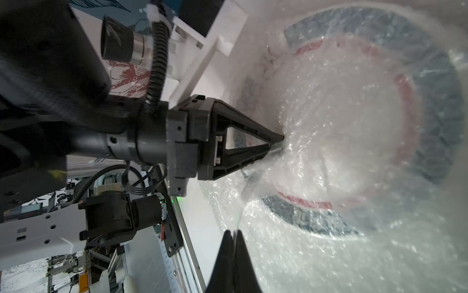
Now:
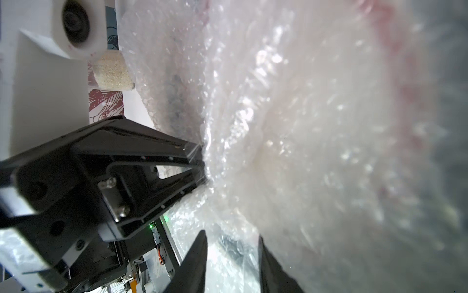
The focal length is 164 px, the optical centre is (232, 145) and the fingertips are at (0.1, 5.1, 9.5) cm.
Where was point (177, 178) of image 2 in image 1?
[248, 149]
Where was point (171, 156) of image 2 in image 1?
[260, 131]
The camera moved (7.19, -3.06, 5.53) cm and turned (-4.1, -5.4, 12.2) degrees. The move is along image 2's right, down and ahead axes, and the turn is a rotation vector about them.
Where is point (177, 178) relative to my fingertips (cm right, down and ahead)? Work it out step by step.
Same point in image 1: (248, 149)
Lens distortion: small
With the camera's turn undone = (248, 149) rotated by (4.1, 5.4, -12.2) degrees = (263, 132)
Shift in x = 263 - 177 = 86 px
Pixels from centre = 263 - 232 = 31 px
Depth = (focal length * move right - pixels from centre * move ahead) / shift = (164 * 7.19 - 31 * 5.53) / 86 = (1179.16 - 171.43) / 86 = 1007.73 / 86 = 11.7 cm
Right of the camera ~ -3.9 cm
Down from the camera ~ 2.2 cm
Offset = (right, down, depth) - fingertips = (-3.9, 2.2, 11.7) - (0.1, 5.1, 9.5) = (-4.0, -2.9, 2.2) cm
Between the fingers? no
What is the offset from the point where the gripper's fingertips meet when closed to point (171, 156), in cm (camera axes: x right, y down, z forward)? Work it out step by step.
Same point in image 1: (260, 131)
Lens distortion: small
With the camera's turn undone = (260, 131) rotated by (4.1, 5.4, -12.2) degrees = (271, 111)
Shift in x = 271 - 171 = 100 px
Pixels from centre = 271 - 232 = 39 px
Depth = (focal length * move right - pixels from centre * move ahead) / shift = (164 * 7.19 - 39 * 5.53) / 100 = (1179.16 - 215.67) / 100 = 963.49 / 100 = 9.6 cm
Right of the camera = (x - centre x) * depth / focal length = (171 - 232) * 9.6 / 164 = -3.6 cm
Down from the camera = (y - centre y) * depth / focal length = (156 - 145) * 9.6 / 164 = 0.6 cm
Offset = (right, down, depth) - fingertips = (-3.6, 0.6, 9.6) - (0.1, 5.1, 9.5) = (-3.7, -4.5, 0.1) cm
Between the fingers? no
